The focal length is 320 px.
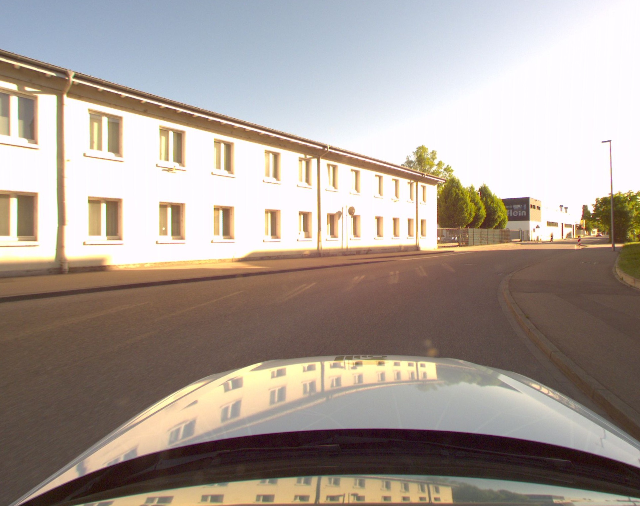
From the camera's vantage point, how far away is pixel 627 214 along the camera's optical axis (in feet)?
147

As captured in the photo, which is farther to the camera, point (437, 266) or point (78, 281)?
point (437, 266)

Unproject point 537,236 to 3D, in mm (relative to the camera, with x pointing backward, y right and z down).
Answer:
(-58648, 42961, -3094)

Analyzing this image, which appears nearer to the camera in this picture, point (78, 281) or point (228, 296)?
point (228, 296)

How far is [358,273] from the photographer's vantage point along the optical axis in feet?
40.7

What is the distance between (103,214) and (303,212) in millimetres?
9359

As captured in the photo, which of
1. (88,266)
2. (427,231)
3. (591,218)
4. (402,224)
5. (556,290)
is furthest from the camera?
(591,218)

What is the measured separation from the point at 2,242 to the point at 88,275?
2.46 m

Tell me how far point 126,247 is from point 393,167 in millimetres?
17526

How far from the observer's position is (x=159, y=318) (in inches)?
245

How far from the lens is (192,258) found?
14.5 metres

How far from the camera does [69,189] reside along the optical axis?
11711 mm

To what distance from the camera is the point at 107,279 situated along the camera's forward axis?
1030 centimetres

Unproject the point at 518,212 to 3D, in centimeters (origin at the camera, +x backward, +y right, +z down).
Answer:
(-5638, 3771, -739)

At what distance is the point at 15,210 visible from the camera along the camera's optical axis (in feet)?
36.6

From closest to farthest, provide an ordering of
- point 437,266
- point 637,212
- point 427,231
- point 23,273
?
point 23,273 < point 437,266 < point 427,231 < point 637,212

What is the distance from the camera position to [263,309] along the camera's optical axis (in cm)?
675

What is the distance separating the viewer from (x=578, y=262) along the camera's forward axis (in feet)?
47.8

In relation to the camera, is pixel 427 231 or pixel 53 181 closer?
pixel 53 181

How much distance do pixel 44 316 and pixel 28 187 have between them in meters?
6.94

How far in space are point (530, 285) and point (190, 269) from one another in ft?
38.4

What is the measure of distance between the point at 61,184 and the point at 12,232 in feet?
6.36

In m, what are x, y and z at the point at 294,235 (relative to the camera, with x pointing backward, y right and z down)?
(-18.18, -1.27, -0.99)
